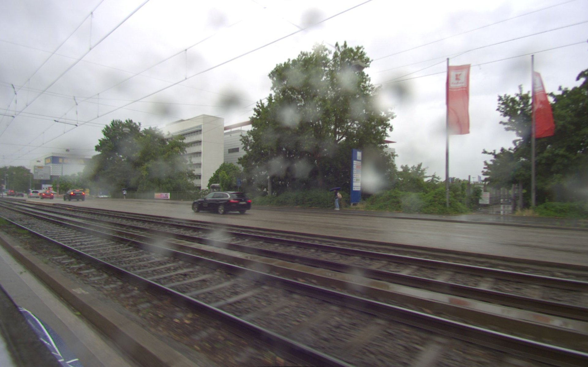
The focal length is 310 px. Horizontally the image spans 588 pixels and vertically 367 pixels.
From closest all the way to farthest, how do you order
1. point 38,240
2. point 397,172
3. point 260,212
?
point 38,240 < point 260,212 < point 397,172

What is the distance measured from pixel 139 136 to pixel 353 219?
173 ft

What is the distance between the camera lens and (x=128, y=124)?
6404 cm

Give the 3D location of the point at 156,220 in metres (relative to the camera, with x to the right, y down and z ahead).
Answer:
(-7.02, 1.96, 16.08)

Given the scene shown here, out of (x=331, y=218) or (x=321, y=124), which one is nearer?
(x=331, y=218)

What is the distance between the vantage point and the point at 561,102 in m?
22.1

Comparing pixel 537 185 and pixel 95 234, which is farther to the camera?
pixel 537 185

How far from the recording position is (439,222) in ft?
53.1

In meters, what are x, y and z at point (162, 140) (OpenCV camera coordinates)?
(-27.90, -9.00, 66.94)

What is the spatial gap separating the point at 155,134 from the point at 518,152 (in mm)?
57029

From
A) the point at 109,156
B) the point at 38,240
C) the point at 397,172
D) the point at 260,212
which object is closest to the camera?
the point at 38,240

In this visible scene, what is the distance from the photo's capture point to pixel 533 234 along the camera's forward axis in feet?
36.6

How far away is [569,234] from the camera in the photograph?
11.8 metres

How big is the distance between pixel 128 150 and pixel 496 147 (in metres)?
62.3

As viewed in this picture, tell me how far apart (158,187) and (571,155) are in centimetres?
5640

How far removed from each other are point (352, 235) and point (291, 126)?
1372 cm

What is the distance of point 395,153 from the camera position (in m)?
31.9

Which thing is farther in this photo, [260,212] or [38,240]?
[260,212]

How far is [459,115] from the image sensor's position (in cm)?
1967

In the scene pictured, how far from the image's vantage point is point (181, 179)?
57851mm

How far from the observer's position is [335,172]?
27.5 metres

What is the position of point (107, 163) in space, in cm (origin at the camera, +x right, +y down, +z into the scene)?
(-3882, -403, 6531)

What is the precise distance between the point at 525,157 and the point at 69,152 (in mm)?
61100
